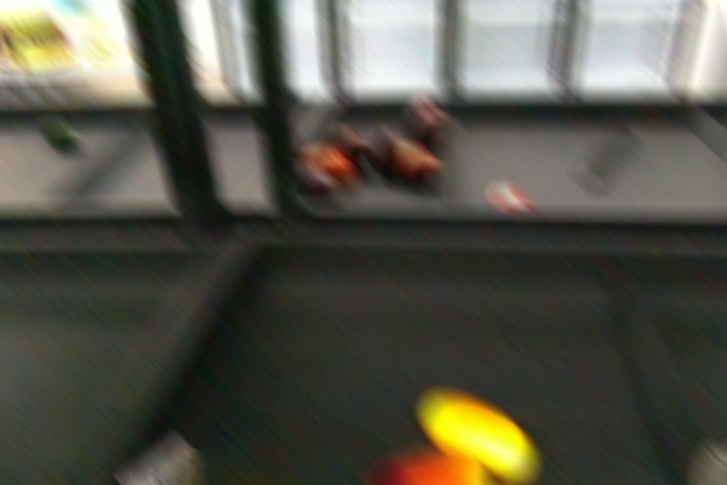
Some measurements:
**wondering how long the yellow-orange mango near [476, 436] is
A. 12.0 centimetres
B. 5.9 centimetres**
A. 12.0 centimetres

